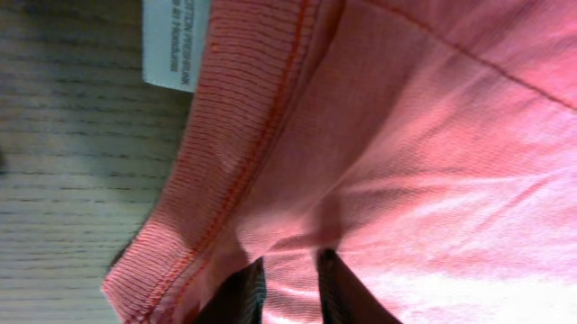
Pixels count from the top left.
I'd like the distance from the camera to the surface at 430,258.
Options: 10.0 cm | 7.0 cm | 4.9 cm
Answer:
10.0 cm
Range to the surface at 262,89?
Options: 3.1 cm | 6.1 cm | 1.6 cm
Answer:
6.1 cm
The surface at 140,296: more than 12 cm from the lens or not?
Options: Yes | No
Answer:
No
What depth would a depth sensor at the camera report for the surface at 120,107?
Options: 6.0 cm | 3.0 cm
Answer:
6.0 cm
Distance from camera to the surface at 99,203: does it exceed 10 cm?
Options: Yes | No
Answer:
No
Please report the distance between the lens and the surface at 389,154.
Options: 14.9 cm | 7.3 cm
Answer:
7.3 cm
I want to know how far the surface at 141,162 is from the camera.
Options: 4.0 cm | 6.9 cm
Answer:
6.9 cm
